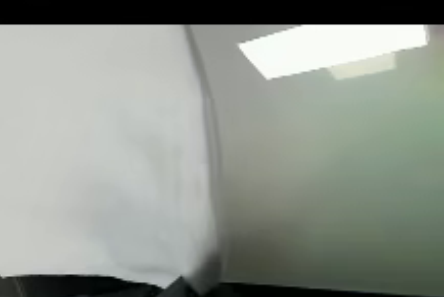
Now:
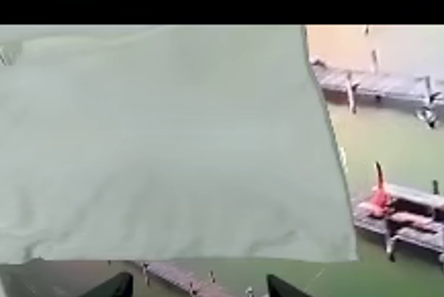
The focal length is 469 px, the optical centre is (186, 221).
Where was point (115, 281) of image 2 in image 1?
on the gripper
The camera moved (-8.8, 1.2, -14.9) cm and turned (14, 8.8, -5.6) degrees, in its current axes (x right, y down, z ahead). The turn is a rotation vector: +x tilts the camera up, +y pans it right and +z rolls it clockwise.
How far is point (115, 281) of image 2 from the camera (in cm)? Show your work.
Same point in image 1: it moves with the camera, so can't triangulate
Depth by eye ≈ 15.4 cm
